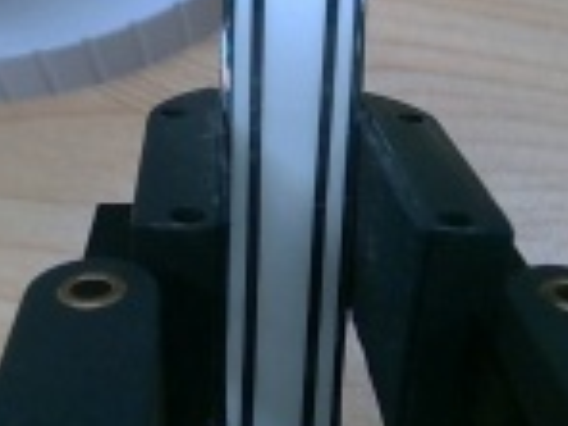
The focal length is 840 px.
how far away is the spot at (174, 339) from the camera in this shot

0.081 meters

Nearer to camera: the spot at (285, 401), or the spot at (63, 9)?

the spot at (285, 401)

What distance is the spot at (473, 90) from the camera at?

0.176 meters

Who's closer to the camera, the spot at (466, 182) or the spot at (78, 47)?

the spot at (466, 182)

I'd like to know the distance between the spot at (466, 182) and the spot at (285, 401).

0.033 meters

